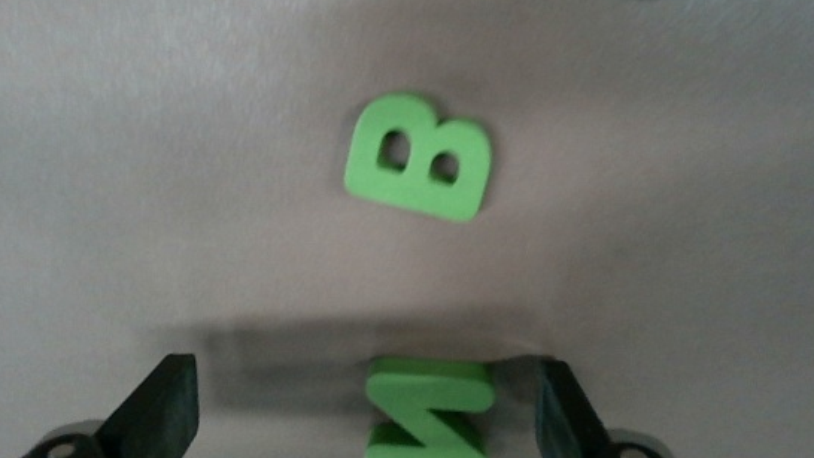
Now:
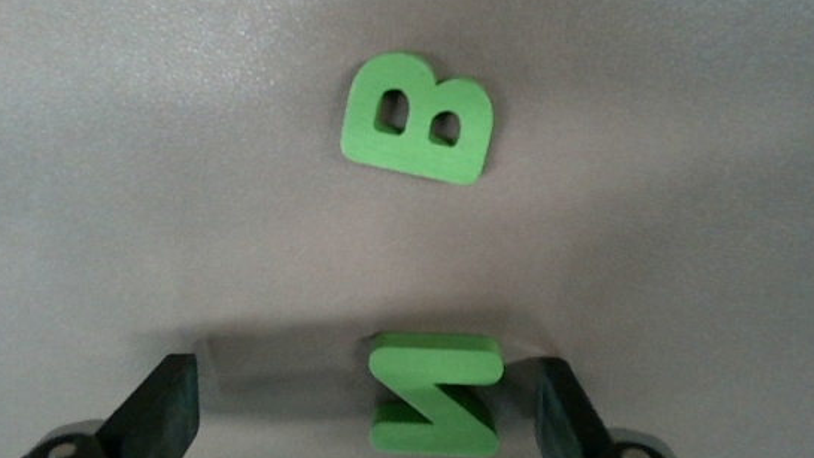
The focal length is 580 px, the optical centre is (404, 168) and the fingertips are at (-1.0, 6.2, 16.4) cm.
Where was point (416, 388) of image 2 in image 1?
[410, 413]
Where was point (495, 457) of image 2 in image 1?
out of view
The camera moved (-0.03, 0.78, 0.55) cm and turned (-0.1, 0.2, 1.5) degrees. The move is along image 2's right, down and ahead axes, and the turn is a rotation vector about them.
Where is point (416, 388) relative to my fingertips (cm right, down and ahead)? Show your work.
Same point in image 1: (410, 413)
Lens distortion: small
With the camera's turn undone = (410, 413) rotated by (0.1, -0.2, -1.5) degrees = (414, 412)
Parallax in y = 412 − 388 = 24 px
Pixels from centre = 412 − 168 = 244 px
Depth = (focal length × move down − pixels from centre × move ahead) / parallax = (580 × 0.78 − 244 × 0.55) / 24 = (452.4 − 134.2) / 24 = 318.2 / 24 = 13.3 cm
Right of the camera = (x − centre x) × depth / focal length = (416 − 404) × 13.3 / 580 = 0.3 cm
Down from the camera = (y − centre y) × depth / focal length = (388 − 168) × 13.3 / 580 = 5.0 cm
From the fingertips = (right, down, depth) − fingertips = (0.3, 5.0, 13.3) − (-1.0, 6.2, 16.4) = (1.3, -1.2, -3.1) cm
Between the fingers? maybe
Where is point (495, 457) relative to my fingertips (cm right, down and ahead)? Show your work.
Same point in image 1: out of view, so can't triangulate
Depth by eye ≈ 15.0 cm
Right of the camera = (x − centre x) × depth / focal length = (495 − 404) × 15.0 / 580 = 2.4 cm
Down from the camera = (y − centre y) × depth / focal length = (457 − 168) × 15.0 / 580 = 7.5 cm
From the fingertips = (right, down, depth) − fingertips = (2.4, 7.5, 15.0) − (-1.0, 6.2, 16.4) = (3.4, 1.3, -1.4) cm
Between the fingers? maybe
